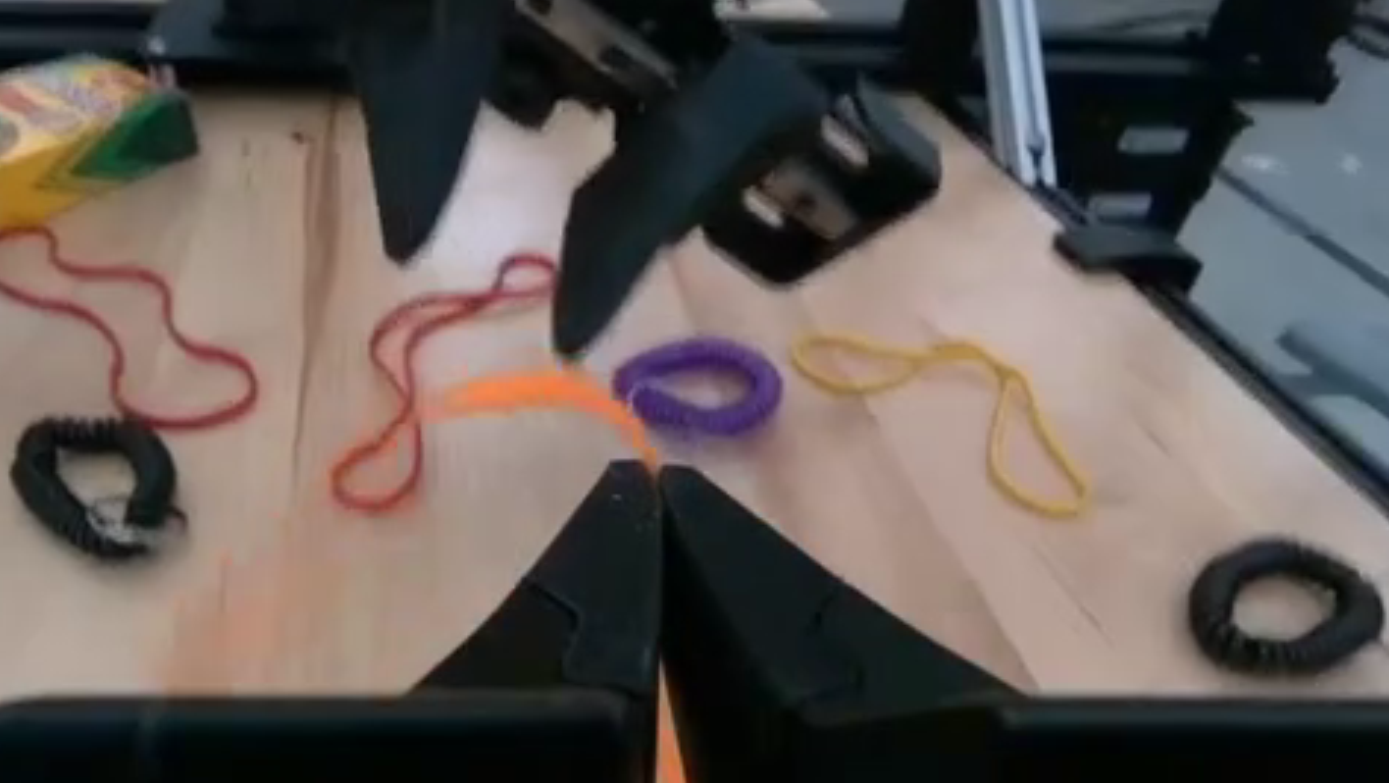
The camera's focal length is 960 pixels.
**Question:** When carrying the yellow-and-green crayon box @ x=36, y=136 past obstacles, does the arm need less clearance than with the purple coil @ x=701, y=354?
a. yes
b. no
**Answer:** b. no

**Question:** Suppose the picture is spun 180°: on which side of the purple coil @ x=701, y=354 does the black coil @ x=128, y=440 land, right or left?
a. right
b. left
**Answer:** a. right

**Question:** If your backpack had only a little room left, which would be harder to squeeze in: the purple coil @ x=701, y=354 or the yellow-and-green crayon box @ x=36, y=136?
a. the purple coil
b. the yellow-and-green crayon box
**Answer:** b. the yellow-and-green crayon box

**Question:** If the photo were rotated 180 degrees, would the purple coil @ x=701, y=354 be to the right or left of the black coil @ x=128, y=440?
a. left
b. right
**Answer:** a. left

